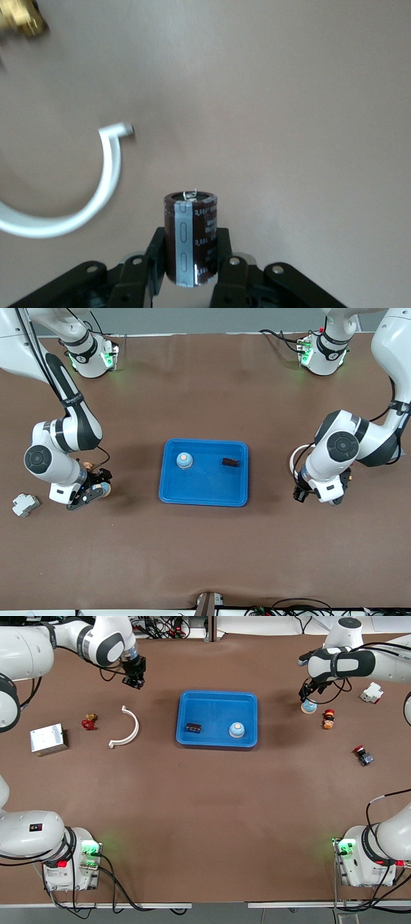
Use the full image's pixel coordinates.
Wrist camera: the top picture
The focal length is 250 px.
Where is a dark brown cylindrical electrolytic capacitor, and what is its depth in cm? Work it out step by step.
Pixel: (190, 238)
Edges: (166, 238), (217, 238)
Span in the image = 217 - 166 = 51 px
True span: about 2.8 cm
Depth = focal length * true span / span in the image = 250 * 2.8 / 51 = 13.7 cm
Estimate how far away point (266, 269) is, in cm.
11.1
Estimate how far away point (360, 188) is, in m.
0.277
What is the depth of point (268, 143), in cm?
26.9
